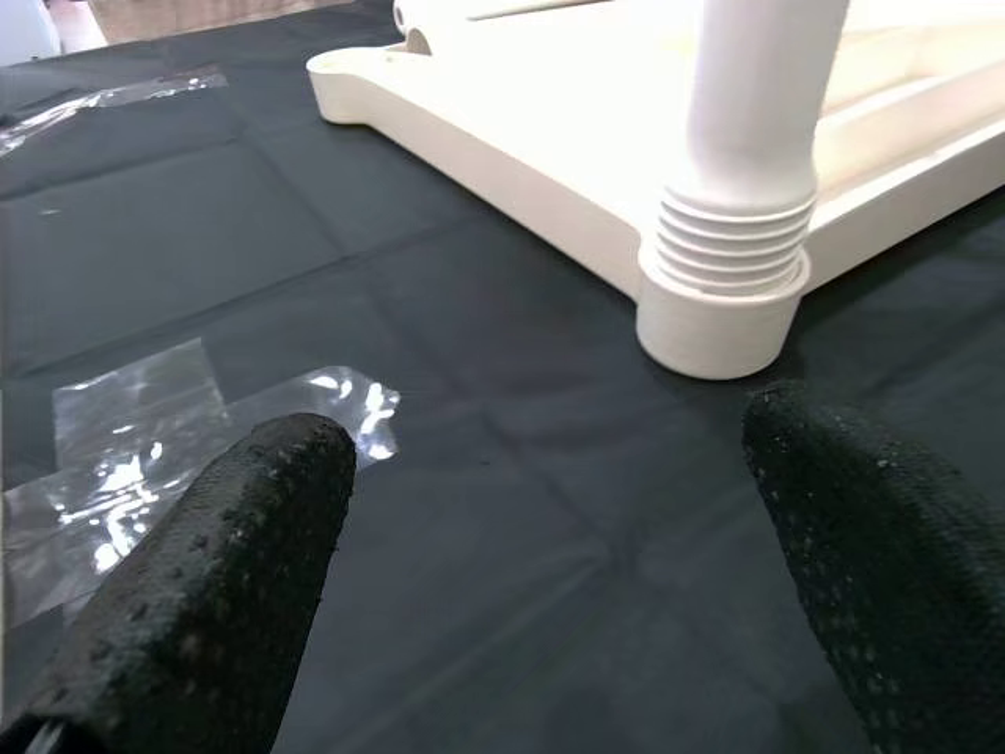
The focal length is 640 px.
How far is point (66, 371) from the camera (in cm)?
27.4
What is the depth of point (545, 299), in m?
0.29
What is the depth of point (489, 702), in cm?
16.0
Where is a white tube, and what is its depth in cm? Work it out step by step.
Position in the image: (724, 263)
Opposite edges: (672, 174), (813, 194)
Span in the image = √((813 − 672)² + (194 − 174)²) = 142 px
Real span ≈ 4.3 cm
Distance from the camera = focal length × real span / span in the image = 640 × 4.3 / 142 = 19.4 cm
